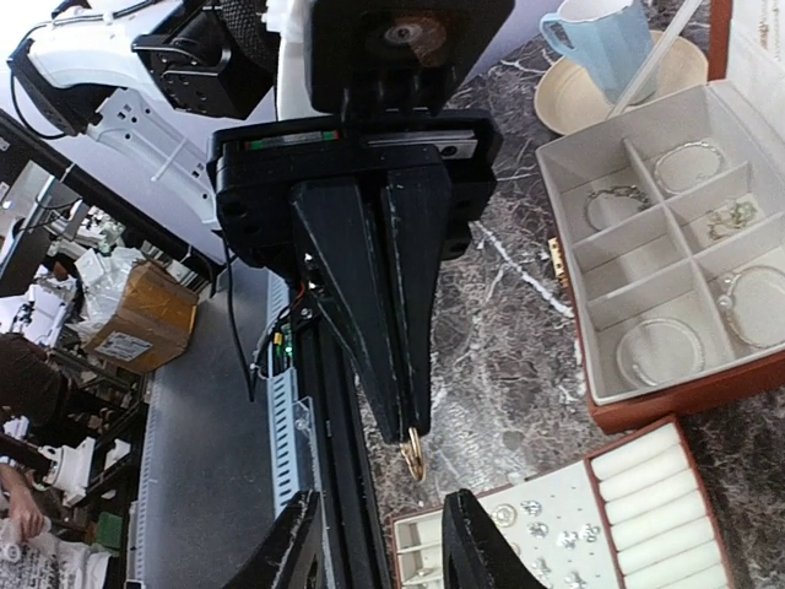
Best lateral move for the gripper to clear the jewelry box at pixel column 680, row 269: left.
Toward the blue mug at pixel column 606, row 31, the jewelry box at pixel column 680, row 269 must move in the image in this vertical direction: up.
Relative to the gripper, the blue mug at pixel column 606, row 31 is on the right.
